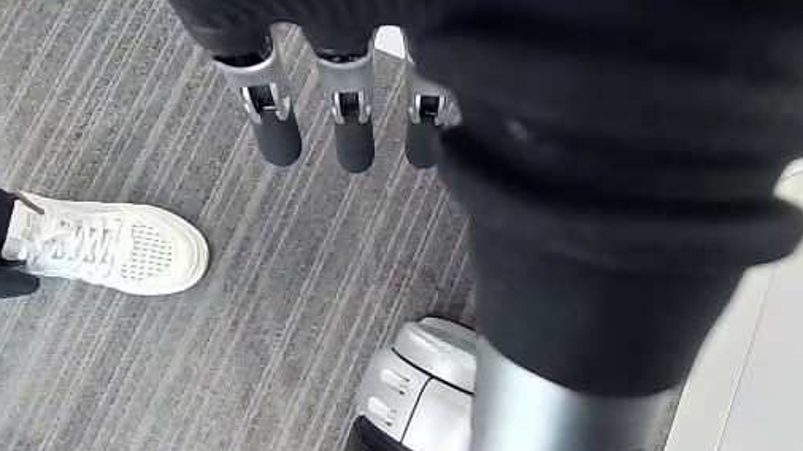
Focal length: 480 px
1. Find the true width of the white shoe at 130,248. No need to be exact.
about 9 cm
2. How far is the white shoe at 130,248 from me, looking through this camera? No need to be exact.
about 54 cm
